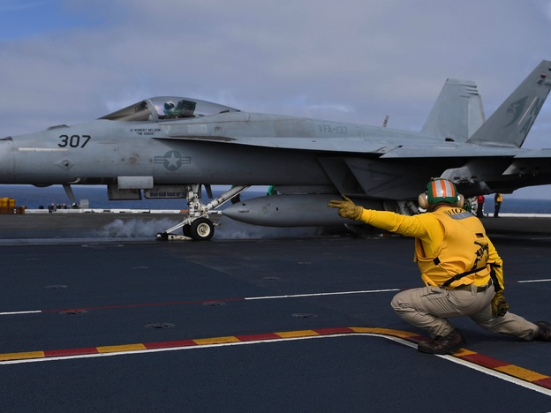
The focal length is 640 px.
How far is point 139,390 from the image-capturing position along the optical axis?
3916mm

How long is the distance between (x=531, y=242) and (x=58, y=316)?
43.7 ft

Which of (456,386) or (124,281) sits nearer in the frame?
(456,386)

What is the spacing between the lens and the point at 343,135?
55.5 feet

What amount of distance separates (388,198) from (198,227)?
499cm

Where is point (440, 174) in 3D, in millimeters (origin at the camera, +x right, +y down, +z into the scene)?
(4429, -871, 16848)

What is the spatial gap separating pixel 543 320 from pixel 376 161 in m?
10.2

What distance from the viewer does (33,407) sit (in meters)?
3.61

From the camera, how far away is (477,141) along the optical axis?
19363 mm

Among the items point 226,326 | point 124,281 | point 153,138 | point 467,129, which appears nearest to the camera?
point 226,326

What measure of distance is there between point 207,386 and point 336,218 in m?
12.1

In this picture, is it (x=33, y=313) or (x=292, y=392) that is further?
(x=33, y=313)

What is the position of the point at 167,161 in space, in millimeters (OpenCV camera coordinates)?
(-2358, -968, 14336)

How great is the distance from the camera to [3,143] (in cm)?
1307

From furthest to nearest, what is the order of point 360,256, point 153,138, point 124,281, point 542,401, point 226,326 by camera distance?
point 153,138 → point 360,256 → point 124,281 → point 226,326 → point 542,401

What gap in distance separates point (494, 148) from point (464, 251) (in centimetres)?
1208

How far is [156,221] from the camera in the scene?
23.1 metres

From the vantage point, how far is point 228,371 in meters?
4.31

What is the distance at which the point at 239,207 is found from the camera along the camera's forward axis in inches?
572

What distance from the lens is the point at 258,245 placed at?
14.0m

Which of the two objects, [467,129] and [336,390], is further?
[467,129]

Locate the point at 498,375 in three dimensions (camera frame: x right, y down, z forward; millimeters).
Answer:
(1538, 1166, 4216)

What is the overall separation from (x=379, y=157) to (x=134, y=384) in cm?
1239
